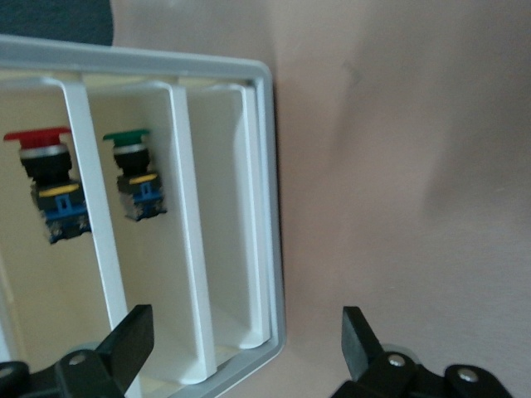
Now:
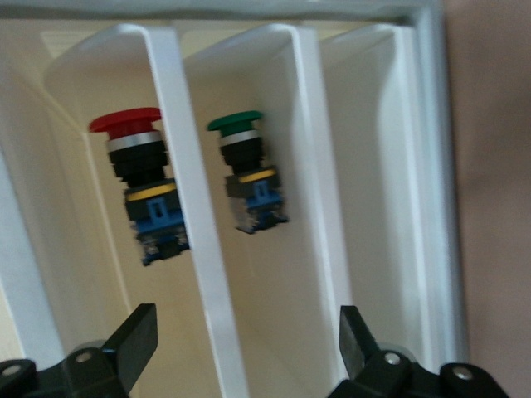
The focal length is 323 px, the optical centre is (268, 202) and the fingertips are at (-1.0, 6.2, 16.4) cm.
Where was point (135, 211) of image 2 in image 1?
[44, 203]
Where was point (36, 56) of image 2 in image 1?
out of view
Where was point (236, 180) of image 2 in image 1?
[126, 181]
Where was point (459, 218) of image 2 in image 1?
[280, 214]
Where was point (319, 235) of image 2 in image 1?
[184, 224]
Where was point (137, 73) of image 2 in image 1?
[46, 98]
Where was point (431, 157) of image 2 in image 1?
[263, 175]
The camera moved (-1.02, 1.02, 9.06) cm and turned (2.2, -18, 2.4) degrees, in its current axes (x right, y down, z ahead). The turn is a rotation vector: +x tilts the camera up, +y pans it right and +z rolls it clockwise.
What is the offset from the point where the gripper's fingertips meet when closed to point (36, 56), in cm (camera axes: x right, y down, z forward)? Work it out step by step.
Match in image 1: out of view, so can't triangulate
Estimated depth ~ 14.5 cm
Right of the camera = (x - centre x) * depth / focal length = (36 - 268) * 14.5 / 323 = -10.4 cm
Down from the camera = (y - centre y) * depth / focal length = (56 - 202) * 14.5 / 323 = -6.6 cm
Offset = (right, down, depth) - fingertips = (-10.4, -6.6, 14.5) - (-1.0, 6.2, 16.4) = (-9.4, -12.8, -1.9) cm
Would closing now pinch that exact spot? no
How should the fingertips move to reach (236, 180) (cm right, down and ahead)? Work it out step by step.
Match in image 1: (126, 181)
Lens distortion: small
Without the rotation = (126, 181) rotated by (-2.2, 18, -2.4) degrees = (235, 198)
Shift in y = 198 - 180 = 18 px
Pixels from centre = 198 - 202 = -4 px
Depth = (focal length * move down - pixels from centre * move ahead) / shift = (323 * 1.02 - (-4) * 9.06) / 18 = (329.46 - (-36.24)) / 18 = 365.7 / 18 = 20.3 cm
Right of the camera = (x - centre x) * depth / focal length = (236 - 268) * 20.3 / 323 = -2.0 cm
Down from the camera = (y - centre y) * depth / focal length = (180 - 202) * 20.3 / 323 = -1.4 cm
Offset = (right, down, depth) - fingertips = (-2.0, -1.4, 20.3) - (-1.0, 6.2, 16.4) = (-1.0, -7.6, 3.9) cm
Would closing now pinch that exact spot? no
